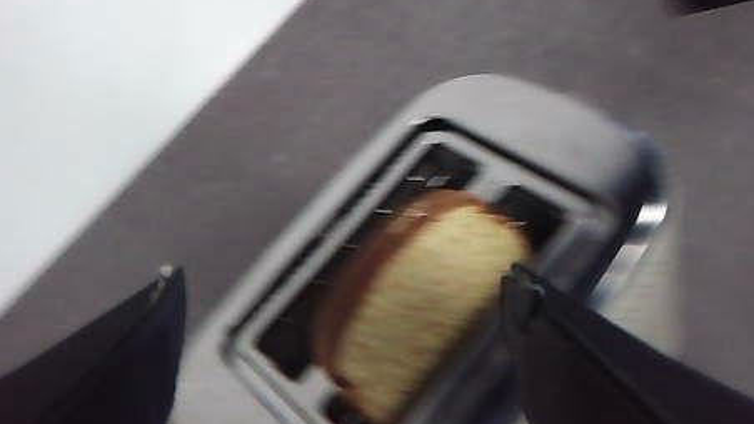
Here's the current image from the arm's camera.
| finger-to-toaster @ x=481, y=371 gap | 213 mm. |
